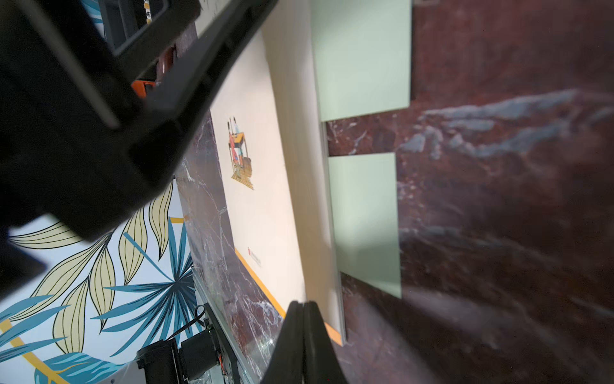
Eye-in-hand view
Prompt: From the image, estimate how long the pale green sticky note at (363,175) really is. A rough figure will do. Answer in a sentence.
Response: In real life, the pale green sticky note at (363,175) is about 0.05m long.

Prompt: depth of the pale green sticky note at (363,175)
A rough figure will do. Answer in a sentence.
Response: The depth of the pale green sticky note at (363,175) is 0.09m.

